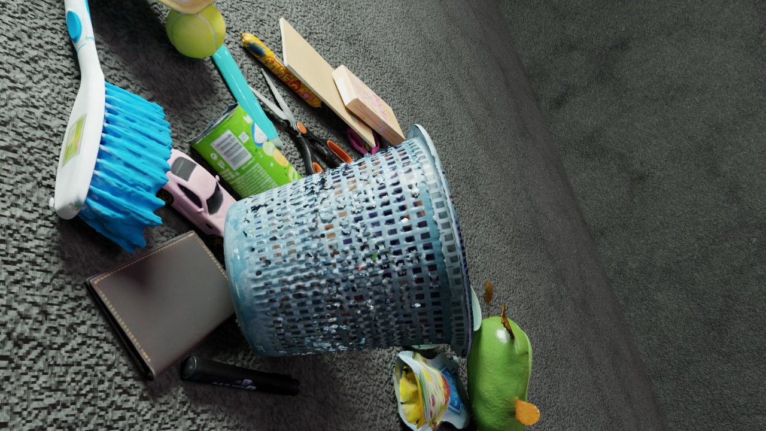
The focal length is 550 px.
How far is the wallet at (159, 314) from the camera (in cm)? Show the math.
Edge pixels: (116, 331), (220, 264)
True span ≈ 10.9 cm
Span in the image = √((220 - 116)² + (331 - 264)²) = 124 px
Depth = focal length × true span / span in the image = 550 × 10.9 / 124 = 48.3 cm
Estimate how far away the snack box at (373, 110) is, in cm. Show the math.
Edge pixels: (332, 72), (405, 139)
True span ≈ 17.0 cm
Span in the image = √((405 - 332)² + (139 - 72)²) = 99 px
Depth = focal length × true span / span in the image = 550 × 17.0 / 99 = 94.4 cm
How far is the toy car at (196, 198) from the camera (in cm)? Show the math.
Edge pixels: (171, 149), (235, 201)
True span ≈ 8.3 cm
Span in the image = √((235 - 171)² + (201 - 149)²) = 82 px
Depth = focal length × true span / span in the image = 550 × 8.3 / 82 = 55.7 cm
